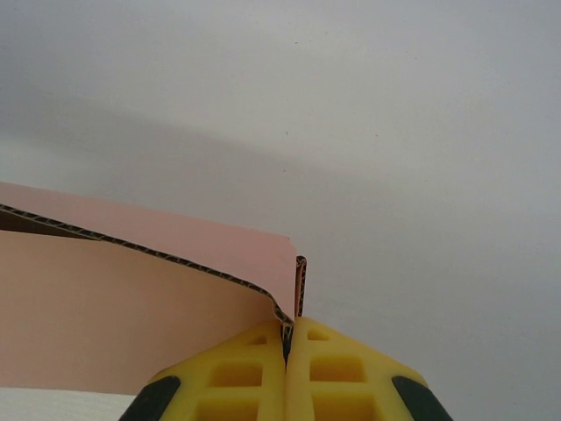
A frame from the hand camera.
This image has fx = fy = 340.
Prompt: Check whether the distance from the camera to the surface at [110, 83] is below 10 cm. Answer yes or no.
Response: no

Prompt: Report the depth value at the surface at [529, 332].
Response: 21.4 cm

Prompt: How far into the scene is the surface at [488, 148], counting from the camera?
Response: 25.6 cm

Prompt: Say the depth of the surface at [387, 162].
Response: 24.1 cm

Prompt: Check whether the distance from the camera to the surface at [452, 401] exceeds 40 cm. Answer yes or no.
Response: no

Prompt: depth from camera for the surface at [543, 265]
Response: 23.1 cm

